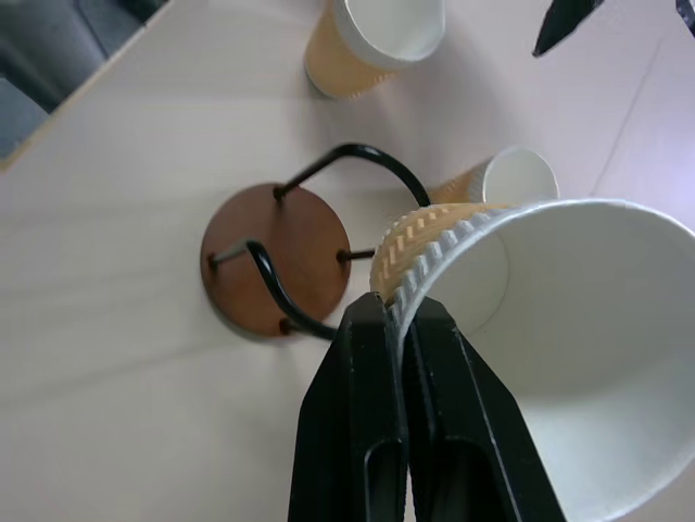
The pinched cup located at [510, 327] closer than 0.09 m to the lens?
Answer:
No.
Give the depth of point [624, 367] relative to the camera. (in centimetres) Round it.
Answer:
Seen from the camera, point [624, 367] lies at a depth of 11 cm.
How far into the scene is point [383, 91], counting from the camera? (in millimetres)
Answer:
The estimated depth of point [383, 91] from the camera is 353 mm.
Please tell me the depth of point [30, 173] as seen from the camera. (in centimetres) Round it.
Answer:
In this image, the depth of point [30, 173] is roughly 24 cm.
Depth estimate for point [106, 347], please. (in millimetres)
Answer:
The camera is separated from point [106, 347] by 255 mm.
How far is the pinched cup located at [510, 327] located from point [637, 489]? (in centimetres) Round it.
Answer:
Going straight from the pinched cup located at [510, 327] to point [637, 489] covers 6 cm.
